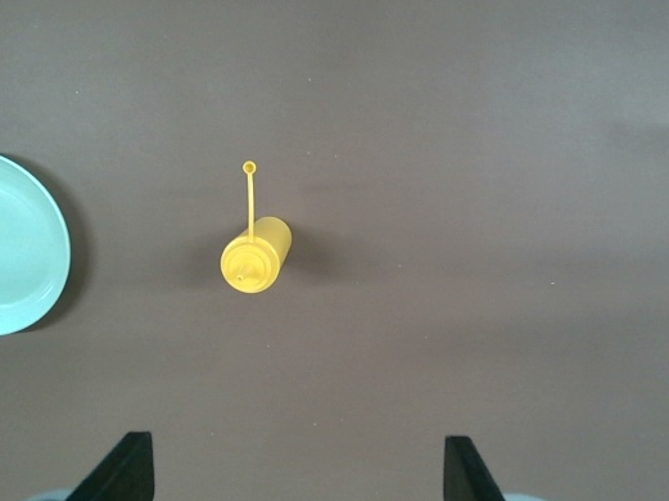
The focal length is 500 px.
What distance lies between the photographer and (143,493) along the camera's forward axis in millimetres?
141

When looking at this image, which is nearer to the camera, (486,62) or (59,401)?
(486,62)

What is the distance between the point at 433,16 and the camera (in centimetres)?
49.8

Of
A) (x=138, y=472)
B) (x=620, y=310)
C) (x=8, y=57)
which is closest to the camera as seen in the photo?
(x=138, y=472)

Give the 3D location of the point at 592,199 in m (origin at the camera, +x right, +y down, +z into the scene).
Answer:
(0.275, -0.054, 0.528)

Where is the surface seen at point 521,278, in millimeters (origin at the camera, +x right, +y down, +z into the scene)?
(206, 30, 543)

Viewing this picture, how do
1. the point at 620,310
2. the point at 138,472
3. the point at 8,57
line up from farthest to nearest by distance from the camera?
the point at 620,310 → the point at 8,57 → the point at 138,472

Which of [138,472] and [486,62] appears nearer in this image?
[138,472]

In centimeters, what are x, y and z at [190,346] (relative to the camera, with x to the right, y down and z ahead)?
(-16.2, 10.8, 55.7)

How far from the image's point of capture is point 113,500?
0.121 meters

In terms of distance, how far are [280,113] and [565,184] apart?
1.011 ft

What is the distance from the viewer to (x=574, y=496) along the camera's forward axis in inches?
23.30

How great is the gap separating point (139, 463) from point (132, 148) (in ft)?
1.455

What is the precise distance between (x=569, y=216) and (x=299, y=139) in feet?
0.980

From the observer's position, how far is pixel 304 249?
53.7cm

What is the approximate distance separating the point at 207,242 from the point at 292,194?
0.345ft

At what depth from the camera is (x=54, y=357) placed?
55.9 centimetres

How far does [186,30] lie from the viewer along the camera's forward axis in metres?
0.500

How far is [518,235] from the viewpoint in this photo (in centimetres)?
53.5

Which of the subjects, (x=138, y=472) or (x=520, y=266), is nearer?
(x=138, y=472)

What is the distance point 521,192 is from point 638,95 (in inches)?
5.96

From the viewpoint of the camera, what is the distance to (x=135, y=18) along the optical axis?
498 mm

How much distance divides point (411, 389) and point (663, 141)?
378 mm
